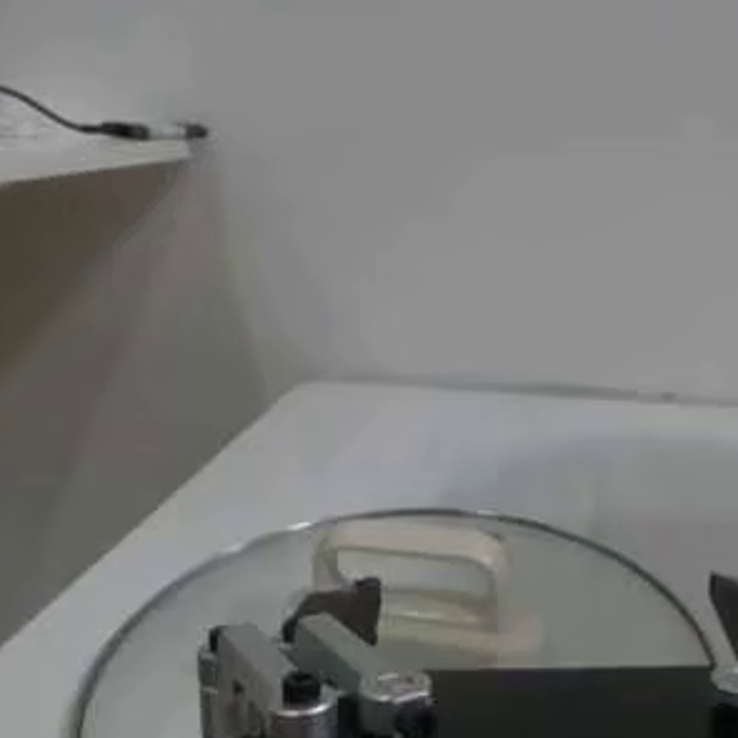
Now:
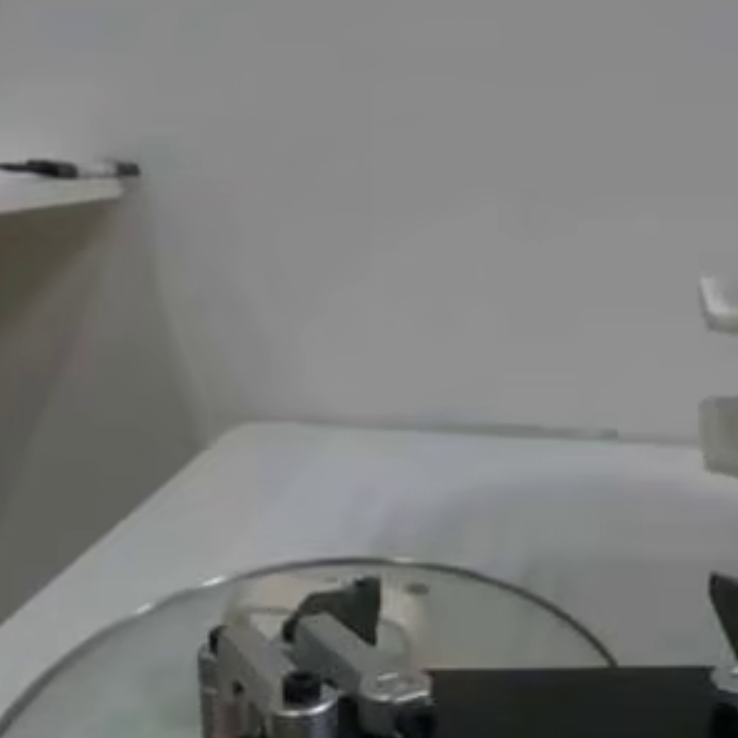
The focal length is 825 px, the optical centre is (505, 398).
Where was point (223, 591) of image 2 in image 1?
[310, 535]
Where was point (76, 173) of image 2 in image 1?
[148, 135]
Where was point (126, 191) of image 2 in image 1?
[194, 152]
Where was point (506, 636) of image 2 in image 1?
[577, 582]
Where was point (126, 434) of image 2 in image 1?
[194, 390]
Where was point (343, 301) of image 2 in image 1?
[407, 260]
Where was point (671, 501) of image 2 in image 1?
[733, 459]
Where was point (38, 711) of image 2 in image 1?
[139, 641]
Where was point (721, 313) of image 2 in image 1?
out of view
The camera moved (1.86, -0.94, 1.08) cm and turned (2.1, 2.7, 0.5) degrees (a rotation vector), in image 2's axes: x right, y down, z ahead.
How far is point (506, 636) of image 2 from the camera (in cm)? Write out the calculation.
Same point in image 1: (577, 582)
Lens distortion: small
Without the rotation = (577, 582) rotated by (-2.1, -2.7, -0.5) degrees = (540, 613)
Shift in x = 540 - 506 = 34 px
Pixels from centre = 540 - 505 = 35 px
Depth = (focal length * move right - pixels from centre * move ahead) / shift = (825 * 1.86 - 35 * 1.08) / 34 = (1534.5 - 37.8) / 34 = 1496.7 / 34 = 44.0 cm
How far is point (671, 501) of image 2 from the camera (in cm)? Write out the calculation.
Same point in image 1: (733, 459)
Lens distortion: small
Without the rotation = (733, 459) rotated by (-2.1, -2.7, -0.5) degrees = (693, 487)
Shift in x = 693 - 671 = 22 px
Pixels from centre = 693 - 505 = 188 px
Depth = (focal length * move right - pixels from centre * move ahead) / shift = (825 * 1.86 - 188 * 1.08) / 22 = (1534.5 - 203.04) / 22 = 1331.46 / 22 = 60.5 cm
